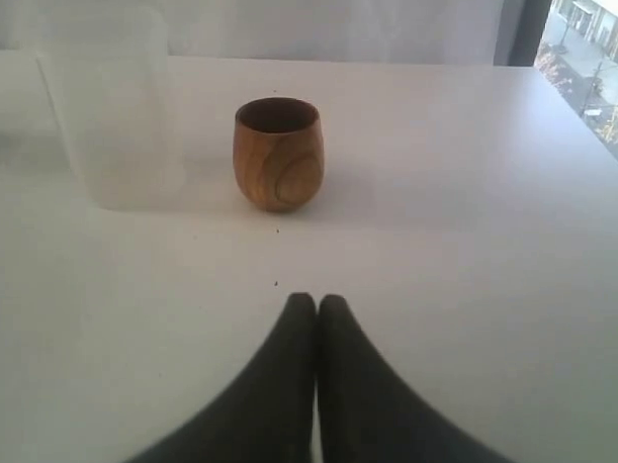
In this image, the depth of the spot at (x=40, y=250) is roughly 41.6 cm.
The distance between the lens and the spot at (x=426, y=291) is 38.5 cm.
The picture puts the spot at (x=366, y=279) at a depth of 39.4 cm.
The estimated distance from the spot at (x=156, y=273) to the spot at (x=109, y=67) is 16.0 cm.
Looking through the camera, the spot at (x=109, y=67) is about 37.2 cm away.
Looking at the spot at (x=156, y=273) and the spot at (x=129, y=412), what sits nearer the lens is the spot at (x=129, y=412).
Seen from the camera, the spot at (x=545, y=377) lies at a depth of 32.6 cm.
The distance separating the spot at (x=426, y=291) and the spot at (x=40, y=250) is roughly 31.3 cm.
